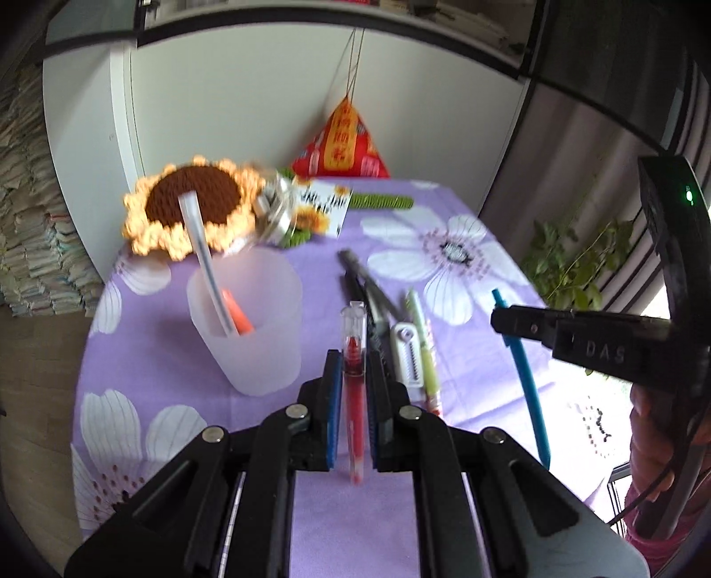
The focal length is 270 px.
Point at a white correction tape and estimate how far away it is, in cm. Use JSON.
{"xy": [408, 356], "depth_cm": 23.5}
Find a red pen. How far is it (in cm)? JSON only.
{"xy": [354, 391], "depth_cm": 11.6}
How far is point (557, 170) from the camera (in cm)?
59.9
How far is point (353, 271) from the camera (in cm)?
30.7
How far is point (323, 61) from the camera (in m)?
0.43
